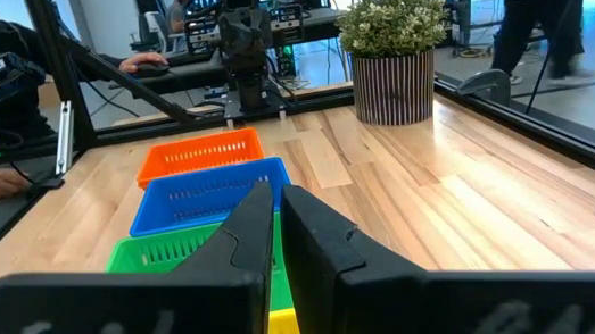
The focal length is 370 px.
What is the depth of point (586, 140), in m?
0.440
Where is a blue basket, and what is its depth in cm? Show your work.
Location: (190, 199)
Opposite edges: (139, 209), (289, 181)
Size in pixels = √((289 - 139)² + (209 - 181)²) = 153 px
True size ≈ 15.8 cm
Depth = focal length · true size / size in pixels = 370 · 15.8 / 153 = 38.2 cm
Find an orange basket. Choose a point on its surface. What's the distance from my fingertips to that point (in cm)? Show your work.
Where the fingertips would meet: pixel (281, 196), depth ≈ 10.9 cm
Orange basket: pixel (195, 153), depth ≈ 49.3 cm
Ahead = object depth - fingertip depth = 49.3 - 10.9 = 38.4 cm
Right of the fingertips ≈ -7.7 cm
Down from the fingertips ≈ 0.9 cm
Straight-line distance = √(ahead² + right² + down²) = √(38.4² + (-7.7)² + 0.9²) = 39.2 cm
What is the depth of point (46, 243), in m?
0.460
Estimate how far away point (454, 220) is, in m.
0.370
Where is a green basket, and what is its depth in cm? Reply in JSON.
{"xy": [151, 253], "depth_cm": 31.5}
